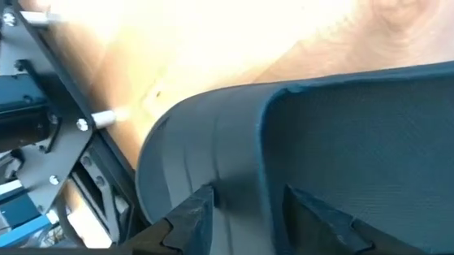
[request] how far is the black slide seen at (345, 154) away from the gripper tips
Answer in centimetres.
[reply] 5.3 centimetres.
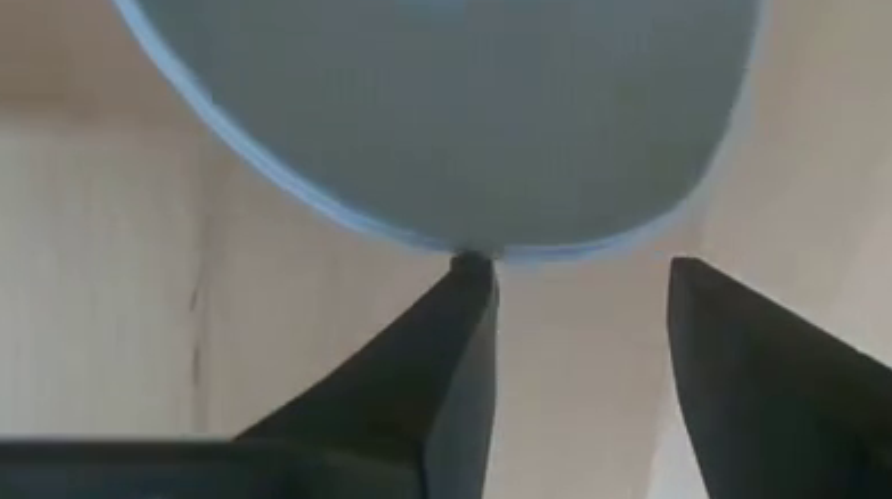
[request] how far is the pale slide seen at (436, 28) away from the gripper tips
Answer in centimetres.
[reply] 5.0 centimetres.
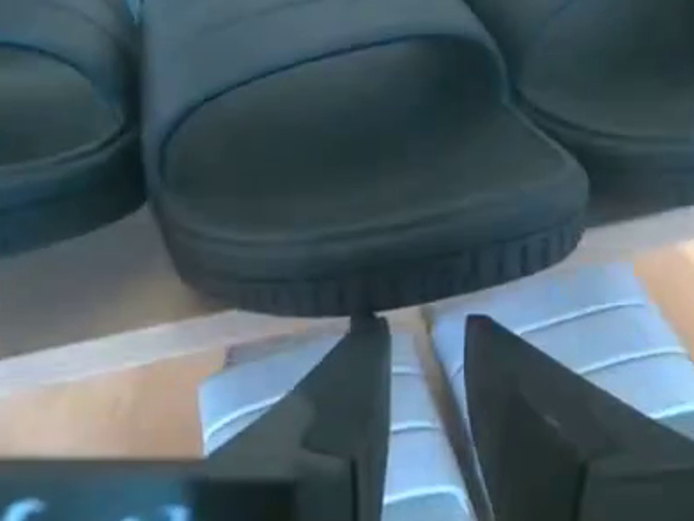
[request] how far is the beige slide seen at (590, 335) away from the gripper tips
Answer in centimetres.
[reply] 14.1 centimetres.
